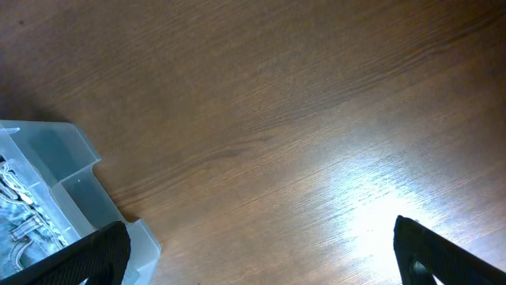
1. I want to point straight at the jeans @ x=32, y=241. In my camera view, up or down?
down
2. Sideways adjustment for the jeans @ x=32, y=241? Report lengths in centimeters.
left: 24.1 centimeters
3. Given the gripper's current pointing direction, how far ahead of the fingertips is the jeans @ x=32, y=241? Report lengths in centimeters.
roughly 13.6 centimeters
